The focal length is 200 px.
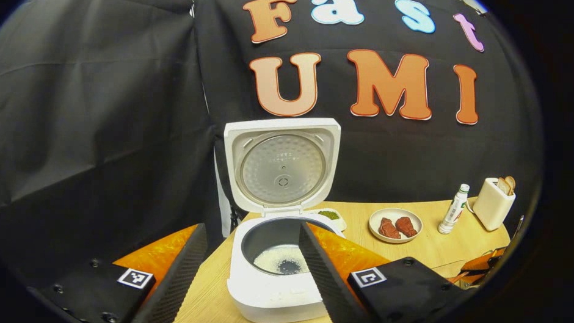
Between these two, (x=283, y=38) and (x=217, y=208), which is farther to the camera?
(x=217, y=208)

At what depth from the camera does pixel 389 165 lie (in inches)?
29.43

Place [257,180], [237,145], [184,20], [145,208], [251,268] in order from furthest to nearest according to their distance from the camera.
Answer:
1. [184,20]
2. [145,208]
3. [257,180]
4. [237,145]
5. [251,268]

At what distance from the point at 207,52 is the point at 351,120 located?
83.3cm

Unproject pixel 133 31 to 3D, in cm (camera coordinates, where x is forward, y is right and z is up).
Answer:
(43.0, -59.1, 60.4)

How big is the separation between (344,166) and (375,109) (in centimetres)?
29.8

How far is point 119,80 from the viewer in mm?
434

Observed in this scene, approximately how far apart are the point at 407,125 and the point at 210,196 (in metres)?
1.074

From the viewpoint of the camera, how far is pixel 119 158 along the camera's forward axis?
0.481 meters

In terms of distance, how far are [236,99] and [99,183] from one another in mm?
765

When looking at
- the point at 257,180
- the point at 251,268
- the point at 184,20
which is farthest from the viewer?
the point at 184,20

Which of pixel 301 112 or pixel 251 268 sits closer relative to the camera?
pixel 251 268

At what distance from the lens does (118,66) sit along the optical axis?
16.26 inches

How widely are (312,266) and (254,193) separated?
357 mm

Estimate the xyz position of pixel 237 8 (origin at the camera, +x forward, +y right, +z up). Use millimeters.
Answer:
(709, -211, 917)

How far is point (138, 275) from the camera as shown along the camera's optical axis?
55 millimetres

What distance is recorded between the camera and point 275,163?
1.372ft

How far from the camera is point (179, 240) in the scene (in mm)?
106

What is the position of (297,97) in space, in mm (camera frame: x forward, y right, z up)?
(804, 54, 308)

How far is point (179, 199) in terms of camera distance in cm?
80.2

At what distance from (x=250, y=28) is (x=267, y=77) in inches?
12.79

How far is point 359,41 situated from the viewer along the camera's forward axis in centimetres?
61.7

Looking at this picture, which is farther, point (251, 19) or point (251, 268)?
point (251, 19)
